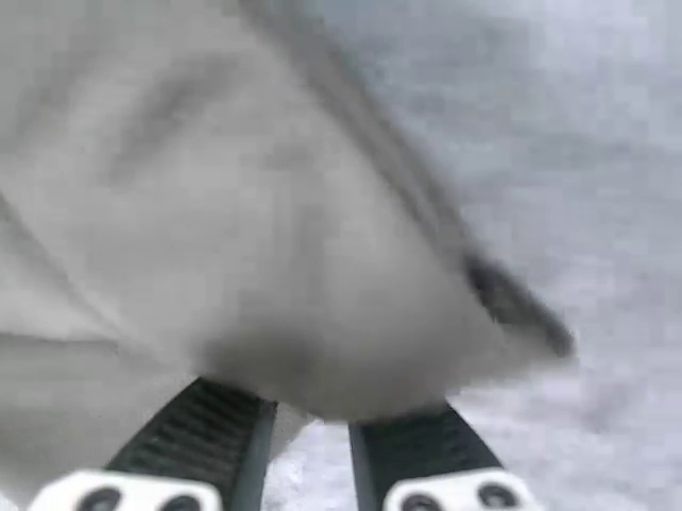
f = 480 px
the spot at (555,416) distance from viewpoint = 13cm
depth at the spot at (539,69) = 8cm
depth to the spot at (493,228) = 10cm
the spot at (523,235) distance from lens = 10cm
